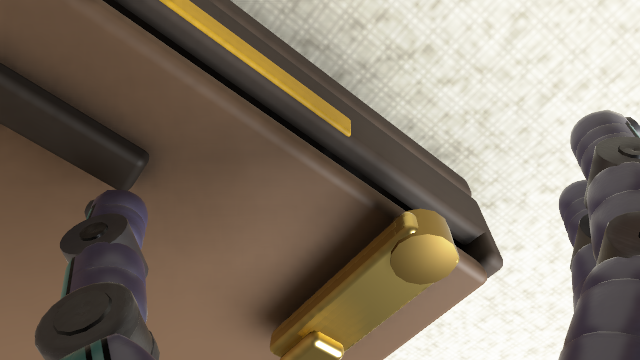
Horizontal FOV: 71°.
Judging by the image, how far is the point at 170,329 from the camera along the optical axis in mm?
143

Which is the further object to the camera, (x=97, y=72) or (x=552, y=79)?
(x=552, y=79)

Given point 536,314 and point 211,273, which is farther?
point 536,314

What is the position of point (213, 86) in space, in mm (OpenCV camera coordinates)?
(-25, -22, 103)

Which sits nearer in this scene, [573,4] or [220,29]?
[220,29]

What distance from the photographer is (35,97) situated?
9.8cm

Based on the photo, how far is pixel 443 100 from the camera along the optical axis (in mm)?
152

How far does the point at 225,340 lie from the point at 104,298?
0.087m

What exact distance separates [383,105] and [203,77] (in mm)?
71

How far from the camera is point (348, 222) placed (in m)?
0.120

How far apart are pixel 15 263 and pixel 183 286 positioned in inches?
1.91

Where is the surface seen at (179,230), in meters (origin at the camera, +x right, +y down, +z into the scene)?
(-0.038, 0.014, 0.123)

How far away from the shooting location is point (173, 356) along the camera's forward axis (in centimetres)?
15.0

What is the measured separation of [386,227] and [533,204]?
0.083 m

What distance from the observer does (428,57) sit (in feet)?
0.475

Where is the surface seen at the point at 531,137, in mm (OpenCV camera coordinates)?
(75, -15, 158)

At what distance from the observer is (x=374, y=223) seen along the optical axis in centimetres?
12.0

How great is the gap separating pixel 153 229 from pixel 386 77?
8.7cm

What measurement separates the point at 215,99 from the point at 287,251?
47mm

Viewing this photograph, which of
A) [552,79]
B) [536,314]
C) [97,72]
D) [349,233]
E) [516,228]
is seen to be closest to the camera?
[97,72]

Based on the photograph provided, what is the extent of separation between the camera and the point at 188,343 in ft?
0.481

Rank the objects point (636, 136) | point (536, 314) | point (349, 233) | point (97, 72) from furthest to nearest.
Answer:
point (536, 314)
point (349, 233)
point (97, 72)
point (636, 136)

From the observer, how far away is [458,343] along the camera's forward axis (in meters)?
0.217
